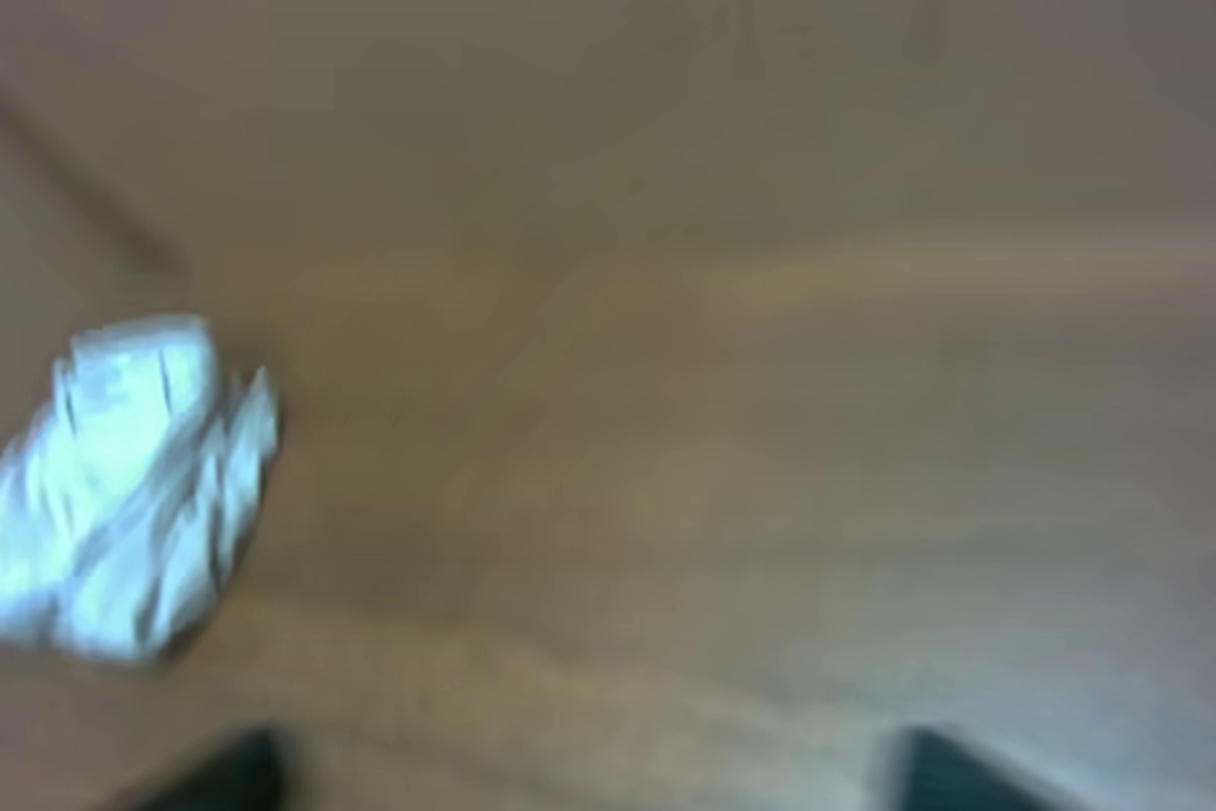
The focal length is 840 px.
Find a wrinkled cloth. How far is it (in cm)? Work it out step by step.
Location: (78, 562)
Edges: (16, 643), (220, 371)
Span in the image = √((220 − 16)² + (643 − 371)²) = 340 px
Real span ≈ 27.4 cm
Distance from the camera = focal length × real span ÷ span in the image = 840 × 27.4 ÷ 340 = 67.7 cm
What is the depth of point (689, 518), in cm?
55.6
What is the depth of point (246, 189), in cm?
85.9
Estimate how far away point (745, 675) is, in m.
0.480
